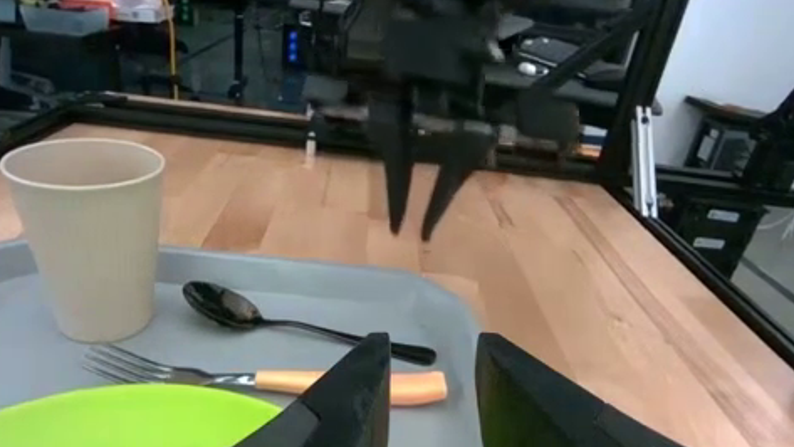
In the pointing direction, the distance still to close between the jaws and the cup seen at [88, 234] is 17.1 cm.
Of the spoon seen at [230, 308] and the fork seen at [261, 377], the fingertips are closer to the fork.
From the hand's current position, the cup seen at [88, 234] is to the left.
